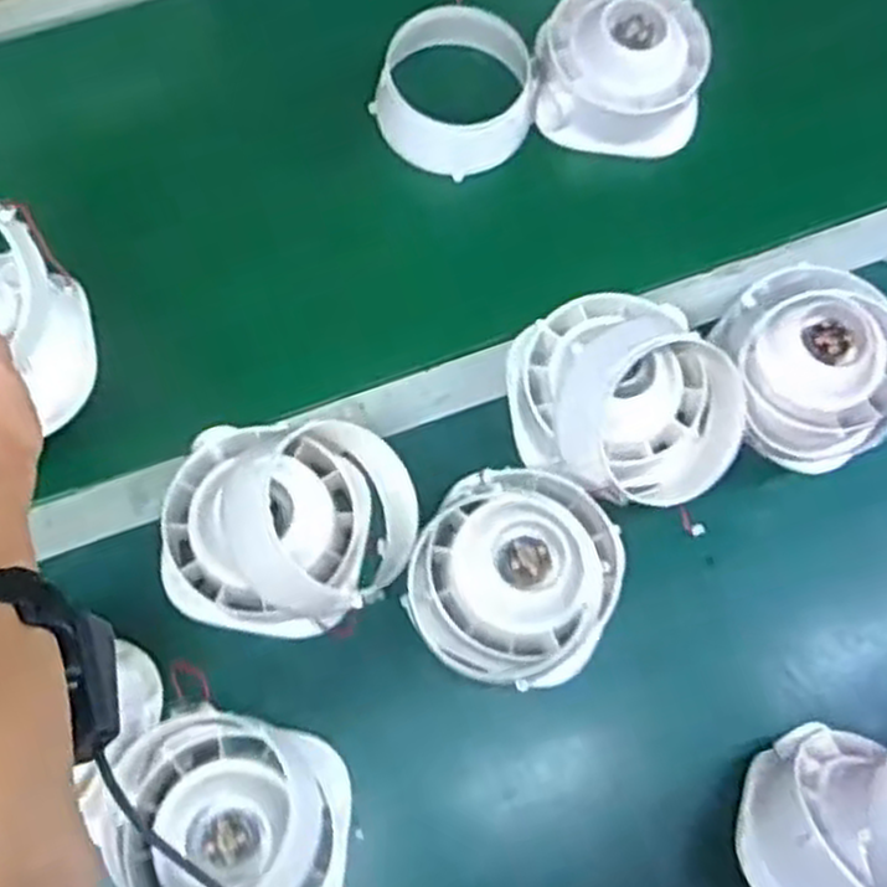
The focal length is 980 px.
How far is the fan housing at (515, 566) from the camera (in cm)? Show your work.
Opposite edges: (522, 468), (522, 691)
True size ≈ 15.3 cm
Apparent size = 691 - 468 = 223 px
Depth = focal length * true size / apparent size = 980 * 15.3 / 223 = 67.2 cm
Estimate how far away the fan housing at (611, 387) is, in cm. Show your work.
Opposite edges: (507, 400), (745, 400)
True size ≈ 17.0 cm
Apparent size = 745 - 507 = 238 px
Depth = focal length * true size / apparent size = 980 * 17.0 / 238 = 70.0 cm
